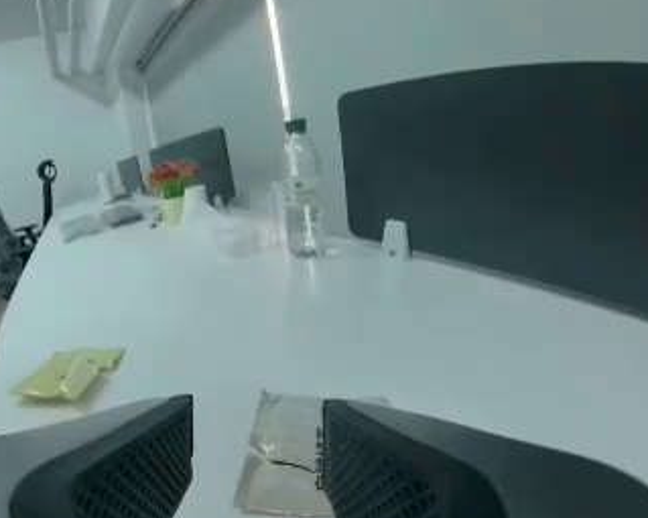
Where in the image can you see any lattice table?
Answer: I'd need a view that shows the lattice table, and this one doesn't.
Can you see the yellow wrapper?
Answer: yes
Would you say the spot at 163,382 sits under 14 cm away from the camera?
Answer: no
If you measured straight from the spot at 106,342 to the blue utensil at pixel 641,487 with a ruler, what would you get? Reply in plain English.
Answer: There isn't a blue utensil in this view.
